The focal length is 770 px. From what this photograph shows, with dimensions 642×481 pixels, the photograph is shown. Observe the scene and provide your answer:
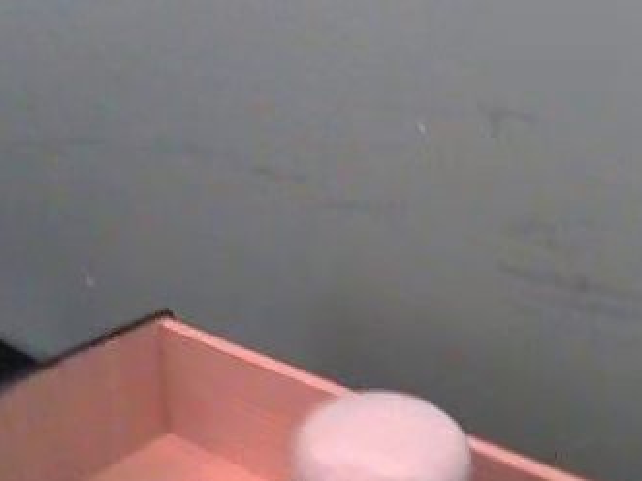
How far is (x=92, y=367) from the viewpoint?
0.290 m

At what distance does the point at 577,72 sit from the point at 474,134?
0.154 feet

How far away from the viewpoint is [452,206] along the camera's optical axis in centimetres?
31.6

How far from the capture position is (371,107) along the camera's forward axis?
1.074ft

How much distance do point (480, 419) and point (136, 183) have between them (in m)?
0.233

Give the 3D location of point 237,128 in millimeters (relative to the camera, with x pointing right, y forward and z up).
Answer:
(-40, 380, 53)

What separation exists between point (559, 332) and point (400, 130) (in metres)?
0.105

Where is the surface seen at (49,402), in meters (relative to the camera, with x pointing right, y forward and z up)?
(-0.098, 0.277, -0.059)

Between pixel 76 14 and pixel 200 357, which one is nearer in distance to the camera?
pixel 200 357

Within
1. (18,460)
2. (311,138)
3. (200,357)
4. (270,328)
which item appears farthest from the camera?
(270,328)

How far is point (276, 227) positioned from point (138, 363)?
106mm

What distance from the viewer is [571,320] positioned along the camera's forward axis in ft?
0.969

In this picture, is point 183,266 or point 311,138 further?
point 183,266

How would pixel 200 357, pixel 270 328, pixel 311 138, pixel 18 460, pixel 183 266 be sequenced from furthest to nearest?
pixel 183 266 → pixel 270 328 → pixel 311 138 → pixel 200 357 → pixel 18 460

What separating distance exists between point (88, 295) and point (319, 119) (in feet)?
0.779

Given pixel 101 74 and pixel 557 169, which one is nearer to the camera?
pixel 557 169

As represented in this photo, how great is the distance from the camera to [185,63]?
1.277 ft

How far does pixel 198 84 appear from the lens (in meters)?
0.387

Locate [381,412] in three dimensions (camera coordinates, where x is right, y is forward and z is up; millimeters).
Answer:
(12, 150, -34)

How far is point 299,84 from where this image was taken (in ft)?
1.143

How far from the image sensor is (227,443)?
1.011ft

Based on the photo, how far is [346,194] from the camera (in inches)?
13.73

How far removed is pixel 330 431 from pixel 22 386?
16.2cm
